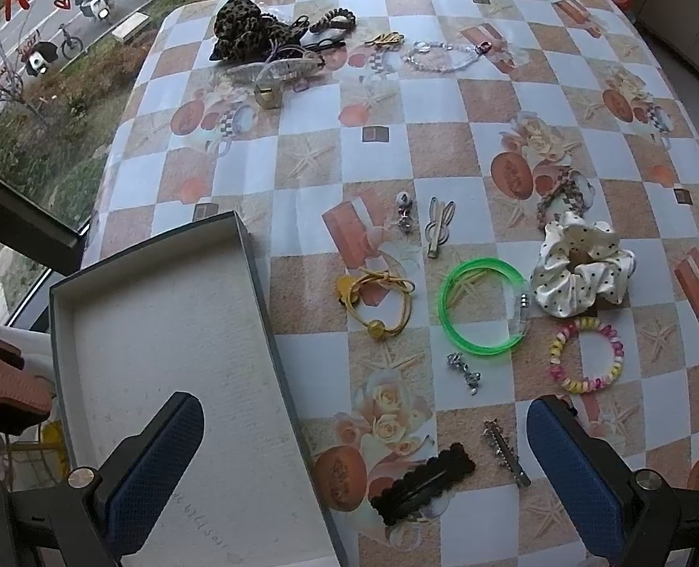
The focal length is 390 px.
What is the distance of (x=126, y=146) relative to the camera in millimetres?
380

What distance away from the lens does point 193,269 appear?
0.323 m

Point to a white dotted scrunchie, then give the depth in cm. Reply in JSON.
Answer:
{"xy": [580, 267], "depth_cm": 27.5}

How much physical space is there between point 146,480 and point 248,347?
0.227m

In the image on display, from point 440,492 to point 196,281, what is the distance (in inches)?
10.45

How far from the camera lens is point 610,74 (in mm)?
363

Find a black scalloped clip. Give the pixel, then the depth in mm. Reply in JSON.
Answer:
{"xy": [421, 482], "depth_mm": 260}

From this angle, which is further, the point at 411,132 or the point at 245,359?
the point at 411,132

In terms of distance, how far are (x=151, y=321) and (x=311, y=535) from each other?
0.224 m

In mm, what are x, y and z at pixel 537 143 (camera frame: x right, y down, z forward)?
(189, -142, 339)

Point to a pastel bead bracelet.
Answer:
[587,354]

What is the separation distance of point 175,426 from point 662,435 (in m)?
0.375

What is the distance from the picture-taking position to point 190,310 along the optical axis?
31.2cm

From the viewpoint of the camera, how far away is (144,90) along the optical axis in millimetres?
408

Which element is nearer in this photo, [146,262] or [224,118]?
[146,262]

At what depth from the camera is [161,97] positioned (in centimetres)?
39.9

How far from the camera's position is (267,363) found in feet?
0.970

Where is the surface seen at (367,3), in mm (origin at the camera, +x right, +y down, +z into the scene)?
(22, -384, 429)

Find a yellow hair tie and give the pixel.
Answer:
(378, 298)

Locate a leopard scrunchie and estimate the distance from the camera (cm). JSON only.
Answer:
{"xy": [242, 30], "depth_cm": 37.8}

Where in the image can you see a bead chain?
(446, 54)

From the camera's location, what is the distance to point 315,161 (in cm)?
35.1

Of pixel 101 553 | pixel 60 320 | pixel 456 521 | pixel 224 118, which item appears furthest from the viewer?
pixel 224 118
